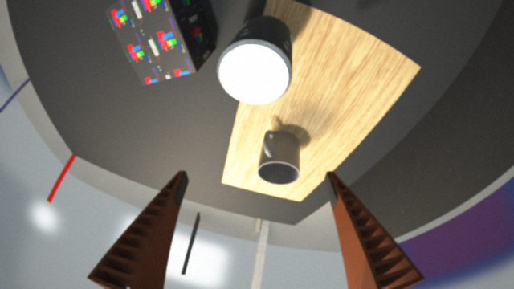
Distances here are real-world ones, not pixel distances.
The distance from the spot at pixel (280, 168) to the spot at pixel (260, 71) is 27.6 centimetres.
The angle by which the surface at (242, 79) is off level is 0°.
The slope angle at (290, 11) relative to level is 0°.
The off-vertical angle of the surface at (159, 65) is 90°.
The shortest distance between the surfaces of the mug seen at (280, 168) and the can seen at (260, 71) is 11.6 centimetres.
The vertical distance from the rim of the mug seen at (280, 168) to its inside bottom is 7.3 centimetres.
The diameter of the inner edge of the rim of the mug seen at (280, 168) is 7.6 centimetres.
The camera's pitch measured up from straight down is 50°.
